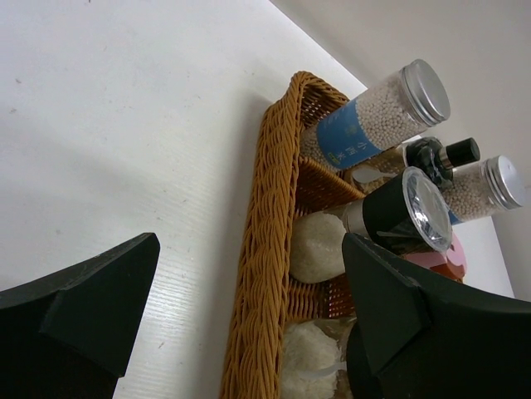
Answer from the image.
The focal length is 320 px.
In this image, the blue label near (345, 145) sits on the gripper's right.
